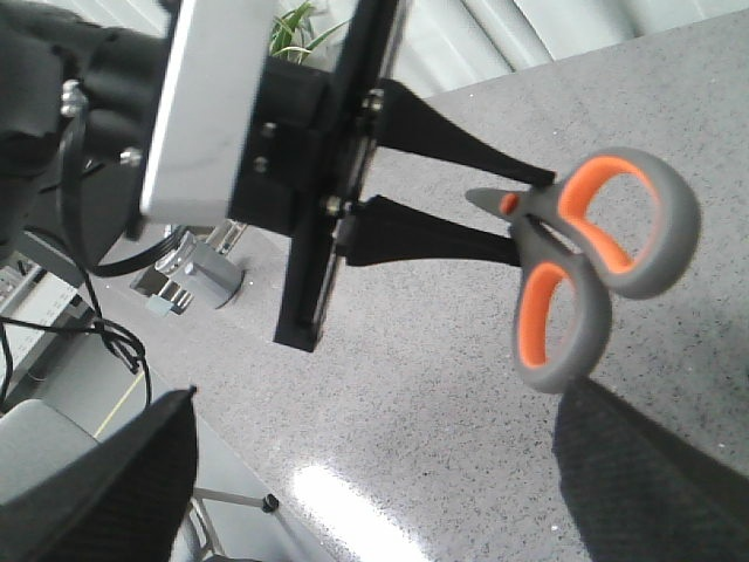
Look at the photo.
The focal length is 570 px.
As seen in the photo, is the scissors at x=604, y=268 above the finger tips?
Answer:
Yes
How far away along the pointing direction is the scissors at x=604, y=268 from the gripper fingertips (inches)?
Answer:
2.0 in
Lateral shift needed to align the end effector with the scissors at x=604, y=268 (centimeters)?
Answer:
Right by 6.3 cm
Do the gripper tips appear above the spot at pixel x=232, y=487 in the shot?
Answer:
Yes
